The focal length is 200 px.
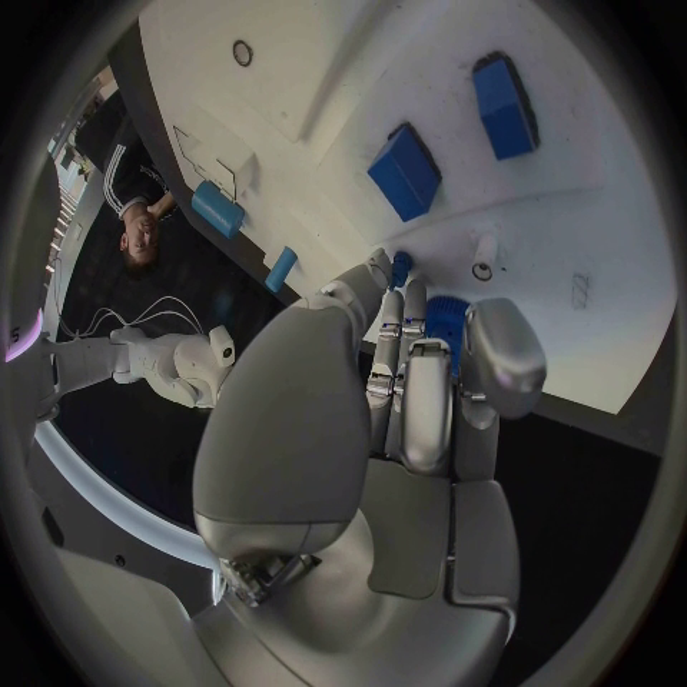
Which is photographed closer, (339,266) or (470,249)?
(470,249)

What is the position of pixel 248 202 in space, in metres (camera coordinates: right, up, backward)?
(-0.100, 0.117, -0.164)

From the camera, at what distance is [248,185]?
5.14 inches

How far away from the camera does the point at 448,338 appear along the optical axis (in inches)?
4.96

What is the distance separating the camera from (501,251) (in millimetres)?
68

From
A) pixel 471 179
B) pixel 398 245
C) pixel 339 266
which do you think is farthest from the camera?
pixel 339 266

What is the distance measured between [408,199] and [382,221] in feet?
0.131

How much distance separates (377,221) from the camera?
3.71 inches

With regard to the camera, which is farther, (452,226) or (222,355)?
(222,355)

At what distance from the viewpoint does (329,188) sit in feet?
0.303

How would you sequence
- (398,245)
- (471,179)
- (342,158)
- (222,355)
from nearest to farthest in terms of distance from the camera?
(471,179) → (342,158) → (398,245) → (222,355)

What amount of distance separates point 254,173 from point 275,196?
0.078 ft

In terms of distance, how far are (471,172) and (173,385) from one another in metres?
0.429

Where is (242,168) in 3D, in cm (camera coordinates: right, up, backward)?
(-7.2, 9.8, -10.2)

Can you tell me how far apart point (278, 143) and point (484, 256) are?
0.119 meters

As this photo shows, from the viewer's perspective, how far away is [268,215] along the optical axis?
16.6 centimetres

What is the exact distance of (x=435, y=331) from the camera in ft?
0.446

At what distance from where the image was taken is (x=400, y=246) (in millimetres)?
112

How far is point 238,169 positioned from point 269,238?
0.107m

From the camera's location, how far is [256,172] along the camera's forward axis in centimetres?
11.8

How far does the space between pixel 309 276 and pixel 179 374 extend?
0.907 ft

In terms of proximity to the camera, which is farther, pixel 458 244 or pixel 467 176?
pixel 458 244

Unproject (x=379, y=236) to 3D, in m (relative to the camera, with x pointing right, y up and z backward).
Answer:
(0.019, 0.049, -0.103)
